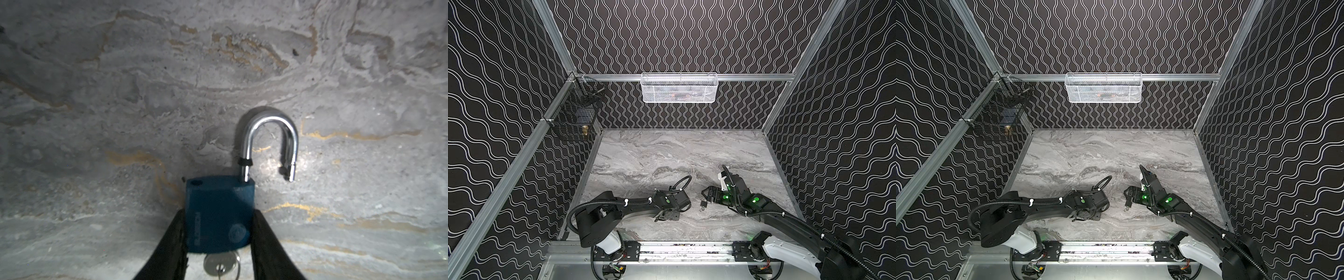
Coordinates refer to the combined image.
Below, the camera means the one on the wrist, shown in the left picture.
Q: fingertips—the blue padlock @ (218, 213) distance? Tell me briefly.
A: Measured at the fingertips, my distance to the blue padlock @ (218, 213) is 0.018 meters.
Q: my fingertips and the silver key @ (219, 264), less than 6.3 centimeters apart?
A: Yes
